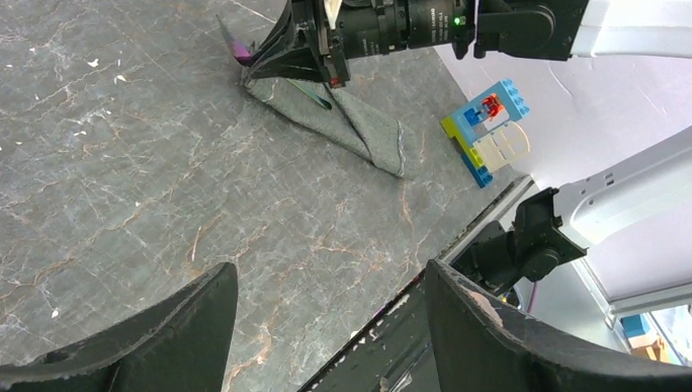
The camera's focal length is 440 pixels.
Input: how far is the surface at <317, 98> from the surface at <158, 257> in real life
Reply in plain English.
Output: The distance from the surface at <158, 257> to the surface at <317, 98> is 10.7 inches.
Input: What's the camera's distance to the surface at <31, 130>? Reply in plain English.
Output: The distance from the camera to the surface at <31, 130> comes out to 13.3 inches.
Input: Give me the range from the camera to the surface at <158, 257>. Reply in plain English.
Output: The depth at the surface at <158, 257> is 14.0 inches.
